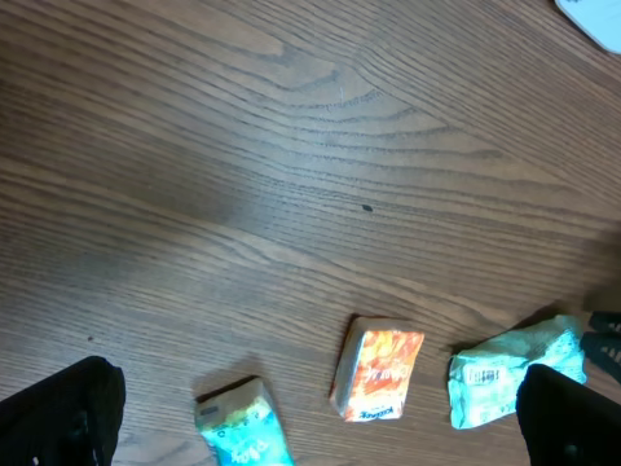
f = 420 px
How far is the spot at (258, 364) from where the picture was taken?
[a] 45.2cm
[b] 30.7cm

[b]

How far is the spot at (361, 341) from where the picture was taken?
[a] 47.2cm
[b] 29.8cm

[b]

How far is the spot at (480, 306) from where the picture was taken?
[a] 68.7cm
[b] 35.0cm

[b]

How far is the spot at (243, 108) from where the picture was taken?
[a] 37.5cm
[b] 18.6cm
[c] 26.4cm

[c]

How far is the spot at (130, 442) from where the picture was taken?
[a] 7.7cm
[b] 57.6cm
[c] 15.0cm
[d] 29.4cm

[d]

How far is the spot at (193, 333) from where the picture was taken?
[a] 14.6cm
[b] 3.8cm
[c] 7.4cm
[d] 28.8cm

[d]

